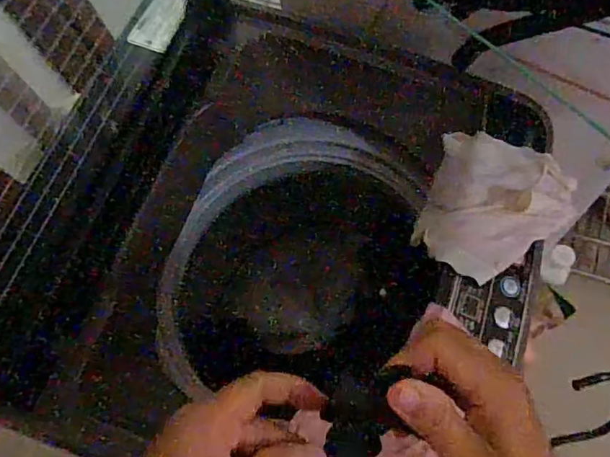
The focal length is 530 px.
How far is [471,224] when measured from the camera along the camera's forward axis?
1.667 feet

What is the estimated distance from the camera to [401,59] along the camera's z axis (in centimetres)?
56.5

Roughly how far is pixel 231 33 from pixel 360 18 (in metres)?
0.139

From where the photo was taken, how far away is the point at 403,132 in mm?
591

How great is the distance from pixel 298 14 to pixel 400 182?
217mm

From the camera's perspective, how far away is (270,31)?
563 mm

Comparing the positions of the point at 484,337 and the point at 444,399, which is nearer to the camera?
the point at 444,399

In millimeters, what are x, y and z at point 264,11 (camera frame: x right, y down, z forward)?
(-41, -231, 554)

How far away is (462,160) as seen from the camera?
54.0 centimetres

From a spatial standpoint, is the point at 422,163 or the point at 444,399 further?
the point at 422,163

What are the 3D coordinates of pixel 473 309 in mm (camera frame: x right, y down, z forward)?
(160, 75, 490)

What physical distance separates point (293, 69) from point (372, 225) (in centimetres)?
20.0

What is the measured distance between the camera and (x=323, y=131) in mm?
610

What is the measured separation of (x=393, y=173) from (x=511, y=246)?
16.7 cm

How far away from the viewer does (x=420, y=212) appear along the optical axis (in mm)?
591

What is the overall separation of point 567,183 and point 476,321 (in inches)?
7.42

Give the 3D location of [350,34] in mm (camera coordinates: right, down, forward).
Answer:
(50, -213, 565)

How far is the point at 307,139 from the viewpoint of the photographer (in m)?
0.612

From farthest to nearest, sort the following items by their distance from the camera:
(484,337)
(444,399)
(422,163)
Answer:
(422,163), (484,337), (444,399)

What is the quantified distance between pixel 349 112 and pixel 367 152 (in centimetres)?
5.0

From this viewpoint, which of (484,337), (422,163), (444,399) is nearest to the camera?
(444,399)

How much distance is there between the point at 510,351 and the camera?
0.483 metres
